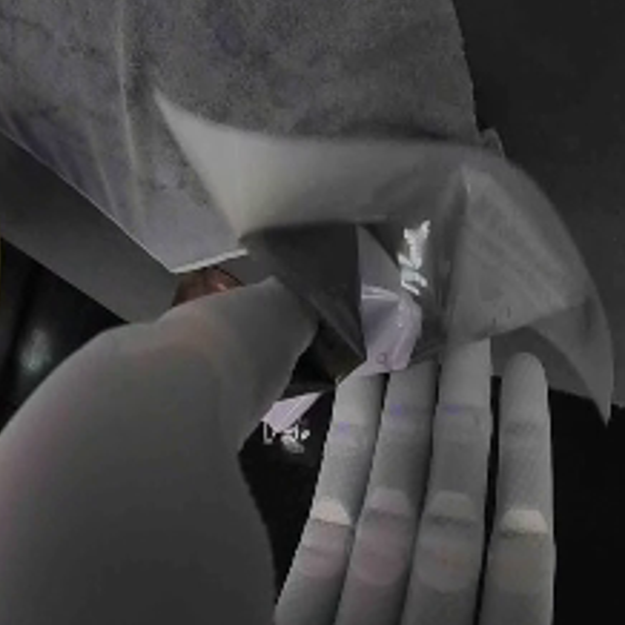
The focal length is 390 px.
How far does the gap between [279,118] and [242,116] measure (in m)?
0.019

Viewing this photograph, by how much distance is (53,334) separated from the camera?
1.000m

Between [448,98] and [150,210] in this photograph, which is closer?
[448,98]

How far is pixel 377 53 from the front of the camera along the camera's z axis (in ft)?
0.431

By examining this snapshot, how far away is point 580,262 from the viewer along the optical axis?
0.159 m

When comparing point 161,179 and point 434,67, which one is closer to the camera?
point 434,67

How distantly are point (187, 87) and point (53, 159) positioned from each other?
0.171 m

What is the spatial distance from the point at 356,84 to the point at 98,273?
0.494m

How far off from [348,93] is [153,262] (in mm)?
309

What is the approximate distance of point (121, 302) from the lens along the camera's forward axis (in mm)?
603

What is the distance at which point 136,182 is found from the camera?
10.17 inches

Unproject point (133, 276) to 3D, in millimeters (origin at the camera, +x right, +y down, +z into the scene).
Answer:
(-225, -45, 465)

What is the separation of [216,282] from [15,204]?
0.291 metres

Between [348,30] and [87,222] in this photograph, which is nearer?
[348,30]

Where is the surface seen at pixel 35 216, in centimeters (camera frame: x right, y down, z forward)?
(-32.9, -11.5, 40.1)

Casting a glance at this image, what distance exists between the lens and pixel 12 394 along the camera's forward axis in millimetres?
904

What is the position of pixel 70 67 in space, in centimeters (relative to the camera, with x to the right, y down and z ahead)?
(-12.4, -11.8, 17.8)

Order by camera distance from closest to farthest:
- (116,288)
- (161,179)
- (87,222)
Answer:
(161,179)
(87,222)
(116,288)

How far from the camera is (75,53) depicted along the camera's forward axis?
169 mm

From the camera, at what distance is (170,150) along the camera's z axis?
22.1cm

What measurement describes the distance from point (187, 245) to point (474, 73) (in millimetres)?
254

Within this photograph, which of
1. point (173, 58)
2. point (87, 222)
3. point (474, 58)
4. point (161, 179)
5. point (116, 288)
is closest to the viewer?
point (474, 58)

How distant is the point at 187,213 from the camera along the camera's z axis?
0.279 m
